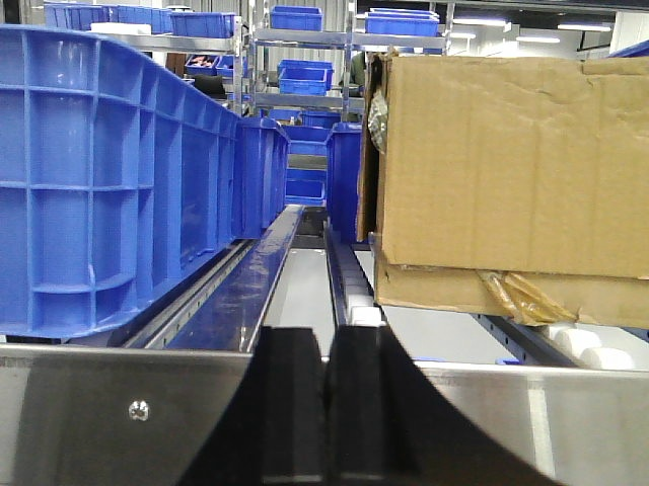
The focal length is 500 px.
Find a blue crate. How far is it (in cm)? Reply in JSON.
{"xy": [113, 182], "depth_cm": 29.6}
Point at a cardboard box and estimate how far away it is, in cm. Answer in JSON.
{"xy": [517, 163], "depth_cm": 37.8}
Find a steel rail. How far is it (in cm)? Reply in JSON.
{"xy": [133, 415], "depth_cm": 21.9}
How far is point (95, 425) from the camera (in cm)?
20.8
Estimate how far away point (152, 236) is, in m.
0.36
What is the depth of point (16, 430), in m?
0.21
